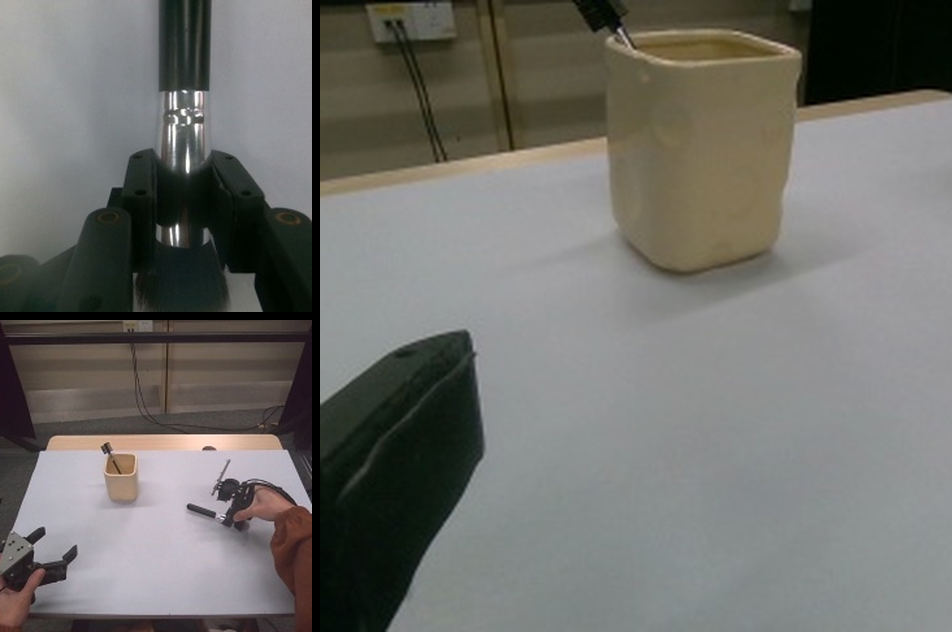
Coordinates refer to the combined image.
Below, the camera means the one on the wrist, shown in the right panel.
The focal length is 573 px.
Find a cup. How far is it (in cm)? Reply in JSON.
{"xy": [700, 146], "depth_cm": 26.5}
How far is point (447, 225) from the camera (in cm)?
35.5
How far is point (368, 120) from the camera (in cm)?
125.9
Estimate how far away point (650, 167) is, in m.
0.276
